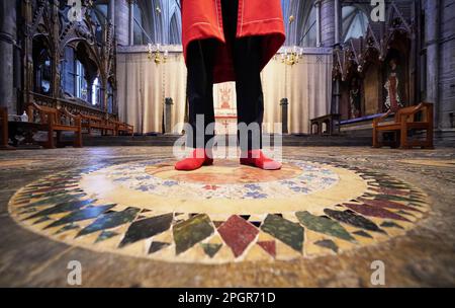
The straight-line distance between the green stone tile at x=110, y=221 and the black trouser leg at x=249, y=89 is 78.9cm.
Looking at the black trouser leg at x=249, y=89 and the circular mosaic medallion at x=218, y=209, the camera sits closer to the circular mosaic medallion.
Based on the photo, the length of the circular mosaic medallion at x=218, y=209 is estimated at 81.8cm.
